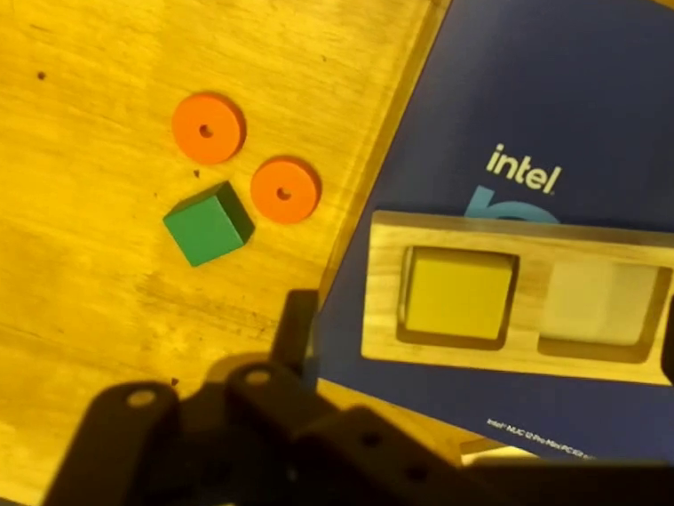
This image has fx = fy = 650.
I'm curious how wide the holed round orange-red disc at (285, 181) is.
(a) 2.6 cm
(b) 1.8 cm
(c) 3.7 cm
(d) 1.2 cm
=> (c) 3.7 cm
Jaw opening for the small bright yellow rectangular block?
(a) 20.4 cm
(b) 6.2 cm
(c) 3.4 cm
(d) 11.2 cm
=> (c) 3.4 cm
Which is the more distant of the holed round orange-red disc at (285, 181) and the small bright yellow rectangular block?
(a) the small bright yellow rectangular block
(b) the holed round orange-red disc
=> (b) the holed round orange-red disc
